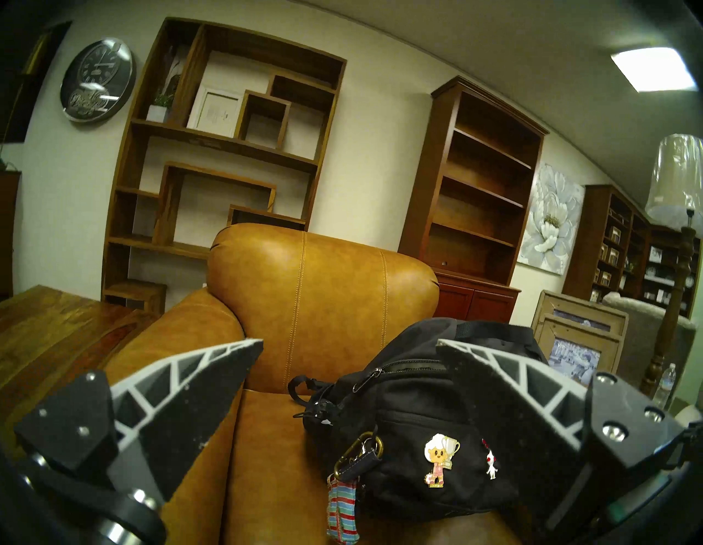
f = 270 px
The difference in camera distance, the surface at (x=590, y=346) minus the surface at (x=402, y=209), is -1.26 m.
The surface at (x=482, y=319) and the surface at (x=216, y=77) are 2.43 m apart.
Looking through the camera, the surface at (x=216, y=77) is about 1.48 m away.
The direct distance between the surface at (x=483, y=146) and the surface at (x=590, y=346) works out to 1.58 m.
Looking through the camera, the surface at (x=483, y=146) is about 1.82 m away.
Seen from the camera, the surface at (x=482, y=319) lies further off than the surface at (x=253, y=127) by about 0.28 m.
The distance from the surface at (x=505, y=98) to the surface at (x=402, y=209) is 1.41 m.
